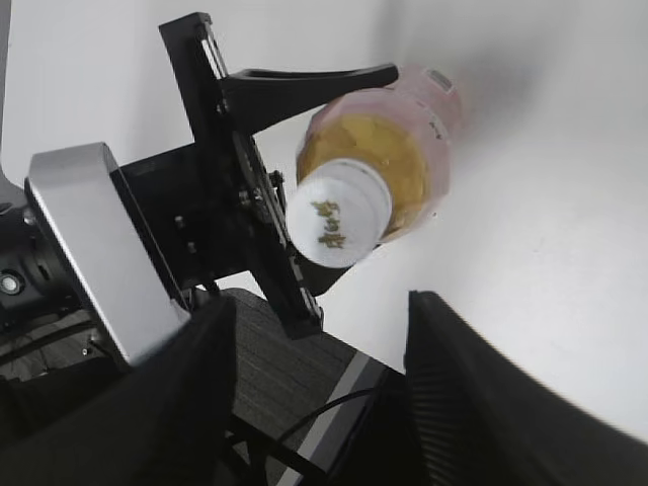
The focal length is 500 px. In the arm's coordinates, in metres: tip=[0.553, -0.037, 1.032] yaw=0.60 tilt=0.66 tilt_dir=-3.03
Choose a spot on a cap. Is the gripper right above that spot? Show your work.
Cap: at (337, 224)
Spot straight below the gripper: (530, 221)
Offset right in the image ≈ -0.023 m
Offset up in the image ≈ 0.020 m
Image right, in the arm's axes = (cos(yaw), sin(yaw)) = (cos(0.60), sin(0.60)) = (0.825, 0.565)
Image up, in the arm's axes = (-sin(yaw), cos(yaw)) = (-0.565, 0.825)
Move = offset right × image right + offset up × image up = -0.023 × (0.825, 0.565) + 0.020 × (-0.565, 0.825) = (-0.030, 0.004) m
New position = tip + move = (0.553, -0.037) + (-0.030, 0.004) = (0.523, -0.033) m
Distance to move = √((-0.030)² + 0.004²) = 0.030 m
Lined up (within 0.02 m)? 0.030 ≥ 0.02, so no
